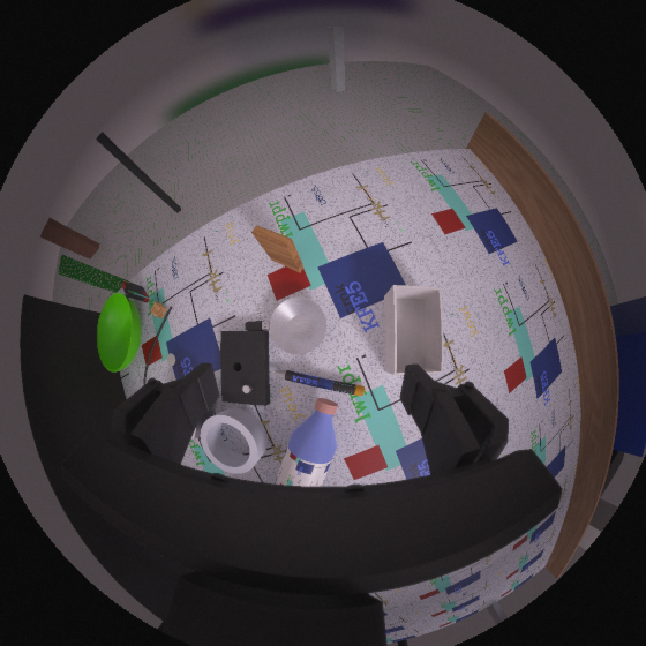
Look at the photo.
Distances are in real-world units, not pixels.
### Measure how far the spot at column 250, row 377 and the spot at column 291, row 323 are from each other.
About 10.4 cm.

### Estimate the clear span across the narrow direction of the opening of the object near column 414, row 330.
About 6.3 cm.

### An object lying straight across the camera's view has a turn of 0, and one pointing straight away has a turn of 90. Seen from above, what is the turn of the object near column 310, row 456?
About 72°.

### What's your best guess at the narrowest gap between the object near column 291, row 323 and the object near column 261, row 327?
About 1.8 cm.

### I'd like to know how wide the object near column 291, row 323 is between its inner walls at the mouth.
About 8.1 cm.

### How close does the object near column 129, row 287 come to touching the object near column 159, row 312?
About 4.5 cm.

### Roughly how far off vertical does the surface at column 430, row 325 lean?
About 1°.

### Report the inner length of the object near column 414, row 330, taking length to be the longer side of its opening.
About 10.9 cm.

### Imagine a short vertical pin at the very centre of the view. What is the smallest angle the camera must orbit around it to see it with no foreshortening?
About 82°.

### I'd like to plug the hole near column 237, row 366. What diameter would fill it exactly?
About 1.5 cm.

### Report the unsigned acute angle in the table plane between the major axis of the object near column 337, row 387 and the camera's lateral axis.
About 12°.

